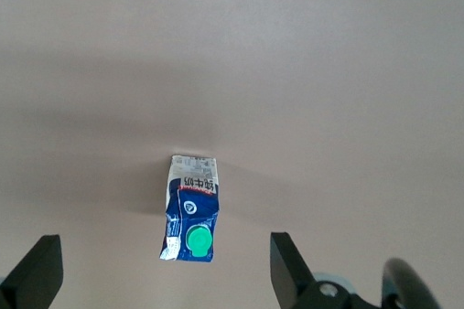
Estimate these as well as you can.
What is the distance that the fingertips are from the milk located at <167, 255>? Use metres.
0.30
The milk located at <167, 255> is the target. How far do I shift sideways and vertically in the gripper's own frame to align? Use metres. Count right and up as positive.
[-0.02, -0.15]
